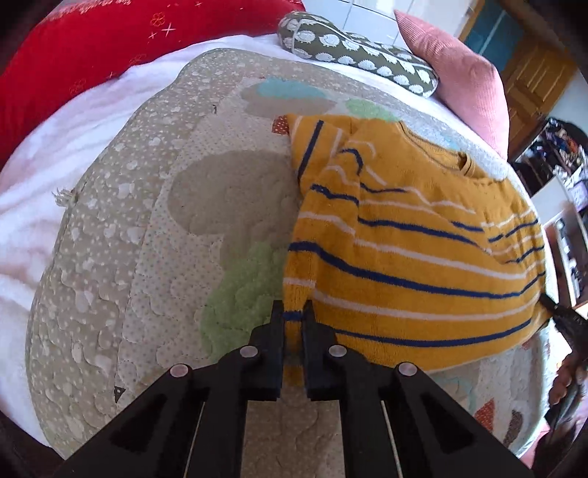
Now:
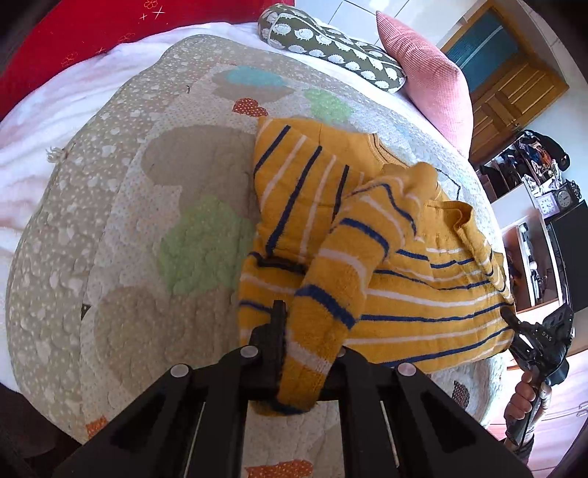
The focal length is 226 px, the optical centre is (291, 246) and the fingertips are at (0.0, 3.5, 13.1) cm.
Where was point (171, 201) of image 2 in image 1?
[211, 254]
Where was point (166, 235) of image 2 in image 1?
[210, 300]
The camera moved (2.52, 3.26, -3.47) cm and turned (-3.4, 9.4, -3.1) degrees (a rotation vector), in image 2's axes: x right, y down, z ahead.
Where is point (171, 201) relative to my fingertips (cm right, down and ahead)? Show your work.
Match in image 1: (211, 254)
Lens distortion: too large to triangulate
Depth by eye ≈ 17.3 cm
Right of the camera ≈ -10.4 cm
Down from the camera ≈ -3.9 cm
Offset = (right, down, depth) − fingertips = (-10.4, -3.9, 17.3) − (0.0, 3.5, 13.1) = (-10.4, -7.4, 4.2) cm
Would the fingertips close on that exact spot? no
